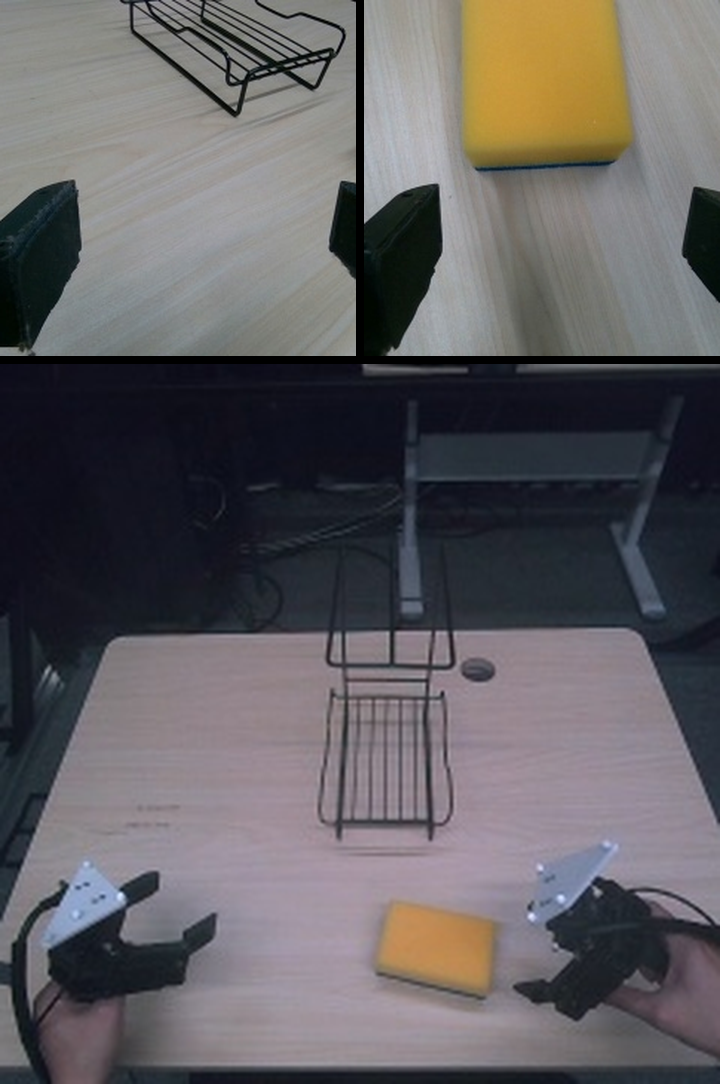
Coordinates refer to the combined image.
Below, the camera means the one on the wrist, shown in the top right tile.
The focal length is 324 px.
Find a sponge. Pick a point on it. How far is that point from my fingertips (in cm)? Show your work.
Where the fingertips would meet: pixel (556, 196), depth ~ 11.2 cm
Sponge: pixel (545, 82), depth ~ 13.5 cm
Ahead = object depth - fingertip depth = 13.5 - 11.2 = 2.3 cm
Right of the fingertips ~ -0.3 cm
Down from the fingertips ~ -4.6 cm
Distance = sqrt(ahead**2 + right**2 + down**2) = sqrt(2.3**2 + (-0.3)**2 + (-4.6)**2) = 5.2 cm
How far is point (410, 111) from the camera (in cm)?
16.8
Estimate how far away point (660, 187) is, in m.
0.162
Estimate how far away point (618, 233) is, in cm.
15.7
